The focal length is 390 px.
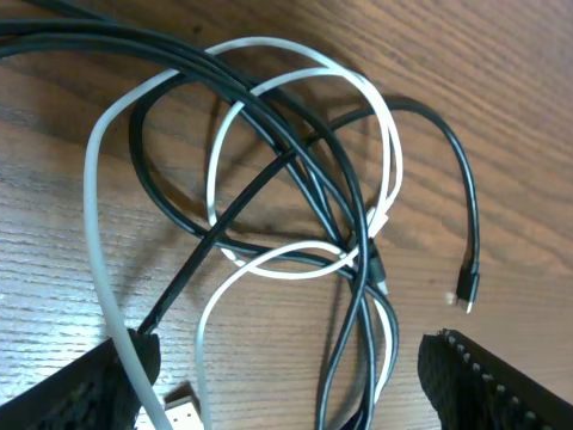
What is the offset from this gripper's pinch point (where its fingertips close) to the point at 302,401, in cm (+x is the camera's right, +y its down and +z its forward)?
(0.8, 6.4, 10.7)

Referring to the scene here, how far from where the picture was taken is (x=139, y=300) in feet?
0.51

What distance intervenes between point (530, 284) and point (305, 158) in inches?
8.48

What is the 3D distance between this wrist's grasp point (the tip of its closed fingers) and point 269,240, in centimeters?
8.4

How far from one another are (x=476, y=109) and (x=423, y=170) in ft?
0.17

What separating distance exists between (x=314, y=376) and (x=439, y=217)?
0.369ft

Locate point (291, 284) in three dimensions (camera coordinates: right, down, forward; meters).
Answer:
(0.003, 0.033, 0.186)

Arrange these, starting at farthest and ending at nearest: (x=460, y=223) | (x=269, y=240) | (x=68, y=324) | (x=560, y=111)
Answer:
(x=560, y=111)
(x=460, y=223)
(x=269, y=240)
(x=68, y=324)

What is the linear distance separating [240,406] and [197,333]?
0.157 feet

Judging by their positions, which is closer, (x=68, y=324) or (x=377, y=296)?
(x=68, y=324)

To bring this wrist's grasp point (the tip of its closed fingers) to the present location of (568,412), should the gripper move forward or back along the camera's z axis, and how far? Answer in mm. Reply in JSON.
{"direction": "back", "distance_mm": 36}

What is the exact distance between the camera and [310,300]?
19.2 cm

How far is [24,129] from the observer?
0.13m

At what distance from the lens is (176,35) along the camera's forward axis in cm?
14.3

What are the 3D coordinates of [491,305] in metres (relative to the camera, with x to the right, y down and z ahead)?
(0.138, 0.061, 0.259)

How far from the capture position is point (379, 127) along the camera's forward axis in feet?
0.62

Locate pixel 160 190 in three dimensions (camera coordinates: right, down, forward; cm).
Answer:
(-4.9, -1.0, 15.1)

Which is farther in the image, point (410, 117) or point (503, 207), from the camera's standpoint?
point (503, 207)

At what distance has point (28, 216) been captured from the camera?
0.13m

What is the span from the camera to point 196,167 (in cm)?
15.6

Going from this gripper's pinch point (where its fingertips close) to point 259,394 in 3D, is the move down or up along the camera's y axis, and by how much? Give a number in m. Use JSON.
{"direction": "down", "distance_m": 0.054}

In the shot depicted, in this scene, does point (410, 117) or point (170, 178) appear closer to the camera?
point (170, 178)

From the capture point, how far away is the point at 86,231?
0.442 feet

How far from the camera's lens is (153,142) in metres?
0.15

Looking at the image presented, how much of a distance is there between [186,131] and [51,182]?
0.05 metres

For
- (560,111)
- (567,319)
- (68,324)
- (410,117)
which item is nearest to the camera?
(68,324)

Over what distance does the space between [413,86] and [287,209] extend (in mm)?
92
